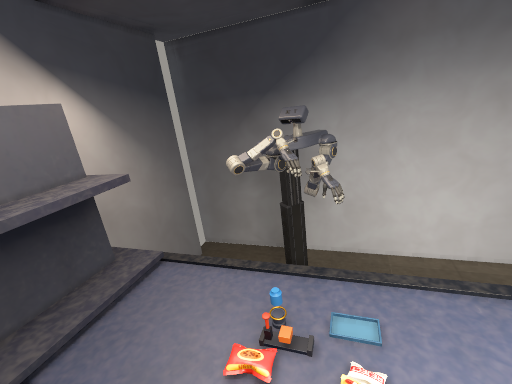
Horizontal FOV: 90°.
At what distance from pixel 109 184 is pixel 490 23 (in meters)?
3.02

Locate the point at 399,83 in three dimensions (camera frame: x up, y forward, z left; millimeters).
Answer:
(991, 2337, -1310)

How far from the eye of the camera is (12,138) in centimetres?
128.0

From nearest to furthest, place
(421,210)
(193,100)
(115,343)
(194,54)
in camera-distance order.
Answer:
(115,343) → (421,210) → (194,54) → (193,100)

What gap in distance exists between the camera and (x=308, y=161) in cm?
285.9

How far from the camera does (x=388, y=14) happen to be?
7.197 feet

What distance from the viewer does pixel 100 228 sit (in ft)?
5.67

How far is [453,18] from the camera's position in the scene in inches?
81.48

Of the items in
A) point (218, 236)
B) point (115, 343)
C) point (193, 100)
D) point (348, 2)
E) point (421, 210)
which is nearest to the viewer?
point (115, 343)

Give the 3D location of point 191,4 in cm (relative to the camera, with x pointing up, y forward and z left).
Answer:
(146.8, 200.5, 50.5)

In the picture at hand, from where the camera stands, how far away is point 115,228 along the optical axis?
86.08 inches

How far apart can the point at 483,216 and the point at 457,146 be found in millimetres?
757

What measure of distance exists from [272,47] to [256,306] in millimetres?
2402

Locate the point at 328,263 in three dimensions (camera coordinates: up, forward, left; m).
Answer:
(-0.815, 2.916, -0.826)

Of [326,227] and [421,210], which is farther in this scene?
[326,227]

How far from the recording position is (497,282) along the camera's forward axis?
7.696 ft

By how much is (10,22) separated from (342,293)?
2.46m

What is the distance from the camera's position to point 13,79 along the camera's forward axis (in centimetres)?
152.8

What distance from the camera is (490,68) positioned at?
6.893 ft

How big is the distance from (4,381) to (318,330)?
131.4 centimetres

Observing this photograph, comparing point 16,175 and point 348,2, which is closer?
point 16,175

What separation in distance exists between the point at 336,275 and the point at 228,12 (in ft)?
7.66

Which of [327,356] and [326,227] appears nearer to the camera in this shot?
[327,356]
